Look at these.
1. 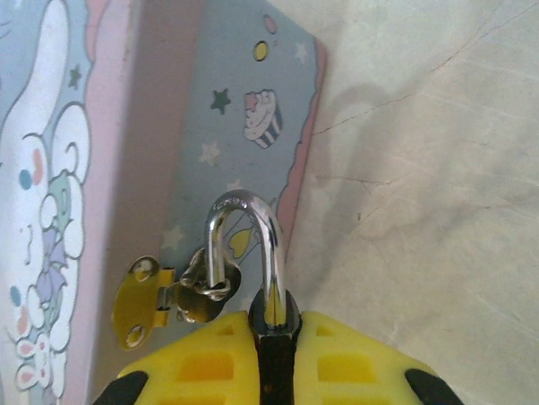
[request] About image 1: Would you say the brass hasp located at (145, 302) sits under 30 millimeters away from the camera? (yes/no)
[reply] no
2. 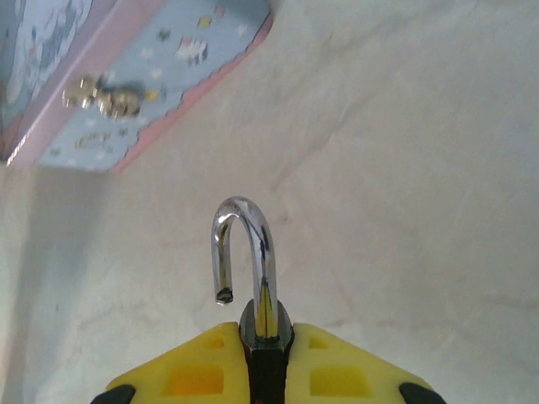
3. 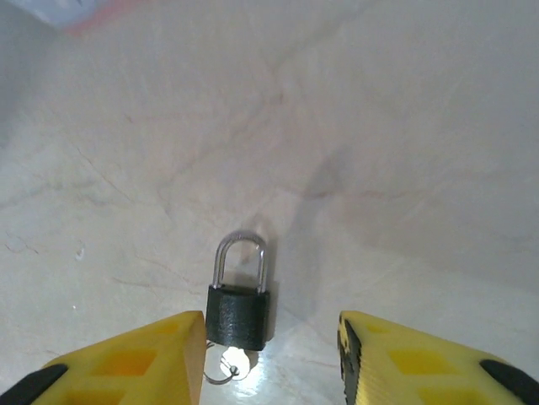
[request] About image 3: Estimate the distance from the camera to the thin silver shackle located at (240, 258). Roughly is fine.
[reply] Roughly 176 millimeters.
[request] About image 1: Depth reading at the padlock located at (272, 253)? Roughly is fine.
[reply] Roughly 79 millimeters.
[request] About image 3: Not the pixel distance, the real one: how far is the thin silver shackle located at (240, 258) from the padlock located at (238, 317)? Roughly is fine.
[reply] Around 30 millimeters, point to point.
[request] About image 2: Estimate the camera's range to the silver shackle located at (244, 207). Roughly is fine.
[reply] Close to 83 millimeters.
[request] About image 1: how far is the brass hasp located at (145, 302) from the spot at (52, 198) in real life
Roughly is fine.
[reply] Just about 34 millimeters.
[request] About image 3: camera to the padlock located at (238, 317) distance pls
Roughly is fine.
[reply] The camera is 163 millimeters from the padlock located at (238, 317).
